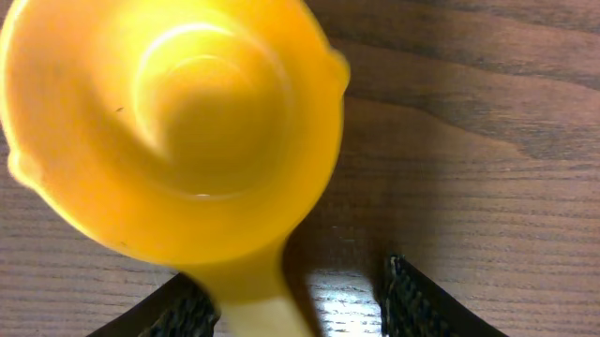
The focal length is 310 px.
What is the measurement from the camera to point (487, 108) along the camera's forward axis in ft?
0.29

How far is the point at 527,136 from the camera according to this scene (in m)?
0.09

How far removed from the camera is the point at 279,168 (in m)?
0.08

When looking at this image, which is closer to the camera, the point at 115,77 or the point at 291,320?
the point at 115,77

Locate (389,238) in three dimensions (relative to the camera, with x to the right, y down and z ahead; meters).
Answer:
(0.027, 0.022, 0.095)

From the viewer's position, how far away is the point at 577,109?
8.8 cm

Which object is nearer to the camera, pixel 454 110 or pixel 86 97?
pixel 86 97

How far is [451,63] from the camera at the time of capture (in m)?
0.09

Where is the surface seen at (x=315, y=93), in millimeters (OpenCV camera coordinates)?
(3, -19, 75)

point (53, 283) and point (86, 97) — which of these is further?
point (53, 283)

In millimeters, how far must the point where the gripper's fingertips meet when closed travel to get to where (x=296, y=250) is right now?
8

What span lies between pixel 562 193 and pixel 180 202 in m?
0.11

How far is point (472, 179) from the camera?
92mm

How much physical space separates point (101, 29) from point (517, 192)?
120 mm

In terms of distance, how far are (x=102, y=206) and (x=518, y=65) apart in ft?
0.37

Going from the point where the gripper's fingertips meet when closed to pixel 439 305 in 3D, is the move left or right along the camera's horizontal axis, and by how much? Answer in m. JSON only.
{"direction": "right", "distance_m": 0.030}

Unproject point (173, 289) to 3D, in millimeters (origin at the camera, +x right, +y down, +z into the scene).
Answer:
(-30, 28, 71)

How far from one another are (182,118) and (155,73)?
13 millimetres

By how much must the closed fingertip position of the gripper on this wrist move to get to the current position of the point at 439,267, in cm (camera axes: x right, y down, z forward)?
(4.4, -0.2, 0.1)

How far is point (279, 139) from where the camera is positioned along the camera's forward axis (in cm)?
8.3

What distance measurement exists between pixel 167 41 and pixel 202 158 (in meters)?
0.03

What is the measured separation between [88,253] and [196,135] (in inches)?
2.16

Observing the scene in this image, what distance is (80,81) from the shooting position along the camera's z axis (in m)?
0.07

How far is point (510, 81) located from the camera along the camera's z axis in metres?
0.09
